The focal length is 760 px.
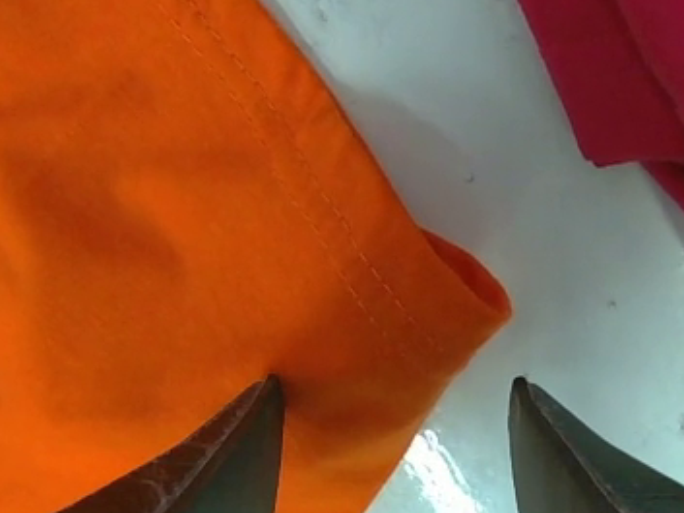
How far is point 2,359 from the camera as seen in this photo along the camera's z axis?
0.183 m

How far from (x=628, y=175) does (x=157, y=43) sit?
0.332ft

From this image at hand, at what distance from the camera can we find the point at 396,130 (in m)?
0.159

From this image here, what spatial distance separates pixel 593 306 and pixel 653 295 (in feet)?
0.040

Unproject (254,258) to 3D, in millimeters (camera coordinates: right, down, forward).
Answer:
(-19, 1, 167)

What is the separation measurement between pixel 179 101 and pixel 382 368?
7.2cm

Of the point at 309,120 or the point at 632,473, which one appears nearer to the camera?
the point at 632,473

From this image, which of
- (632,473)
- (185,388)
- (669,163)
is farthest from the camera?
(185,388)

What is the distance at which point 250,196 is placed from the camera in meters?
0.165

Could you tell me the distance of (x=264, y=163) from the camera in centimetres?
16.4

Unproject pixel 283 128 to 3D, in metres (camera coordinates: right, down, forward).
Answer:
(-0.012, -0.027, 0.162)

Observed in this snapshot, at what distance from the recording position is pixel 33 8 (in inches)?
6.56

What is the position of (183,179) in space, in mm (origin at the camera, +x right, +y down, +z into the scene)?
(-34, -17, 168)

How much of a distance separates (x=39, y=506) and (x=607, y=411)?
149 mm

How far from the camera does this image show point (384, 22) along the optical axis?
0.513 ft

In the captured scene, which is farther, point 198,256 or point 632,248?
point 198,256

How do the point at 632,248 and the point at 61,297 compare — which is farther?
the point at 61,297

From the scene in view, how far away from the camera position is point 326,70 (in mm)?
162

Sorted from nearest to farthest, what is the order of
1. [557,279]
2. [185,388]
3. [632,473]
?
[632,473] < [557,279] < [185,388]

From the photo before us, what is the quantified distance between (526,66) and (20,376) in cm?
13.2

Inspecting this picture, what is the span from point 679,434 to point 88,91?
0.479 ft

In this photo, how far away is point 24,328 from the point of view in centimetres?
17.6

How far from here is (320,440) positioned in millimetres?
169
